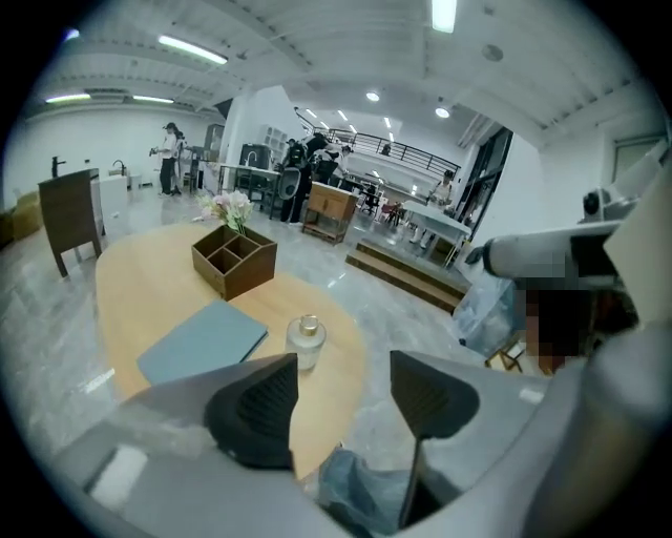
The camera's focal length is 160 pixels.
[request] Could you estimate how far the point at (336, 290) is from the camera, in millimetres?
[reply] Around 1309 mm.
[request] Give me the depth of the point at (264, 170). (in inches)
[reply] Around 88.7 in.
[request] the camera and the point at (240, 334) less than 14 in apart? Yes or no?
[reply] Yes.
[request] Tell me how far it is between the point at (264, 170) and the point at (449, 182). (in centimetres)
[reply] ~319.9 cm
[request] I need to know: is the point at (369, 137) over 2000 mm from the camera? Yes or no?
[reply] Yes.
